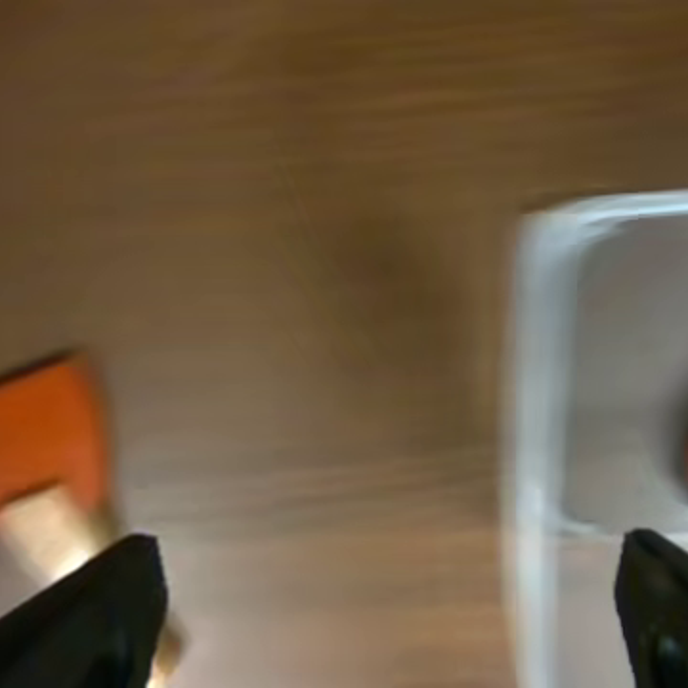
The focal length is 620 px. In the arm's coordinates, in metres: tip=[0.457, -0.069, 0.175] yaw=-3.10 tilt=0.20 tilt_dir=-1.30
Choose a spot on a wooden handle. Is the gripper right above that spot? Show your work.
Wooden handle: at (56, 536)
Spot straight below the gripper: (413, 312)
Offset right in the picture ≈ -0.169 m
Offset up in the picture ≈ -0.109 m
Picture right, in the arm's axes = (cos(yaw), sin(yaw)) = (cos(-3.10), sin(-3.10)) = (-0.999, -0.042)
Picture up, in the arm's axes = (-sin(yaw), cos(yaw)) = (0.042, -0.999)
Move = offset right × picture right + offset up × picture up = -0.169 × (-0.999, -0.042) + (-0.109) × (0.042, -0.999) = (0.164, 0.116) m
Target = tip + move = (0.457, -0.069) + (0.164, 0.116) = (0.621, 0.047) m
Length of the move = √(0.164² + 0.116²) = 0.201 m
Lined up (within 0.02 m)? 0.201 ≥ 0.02, so no
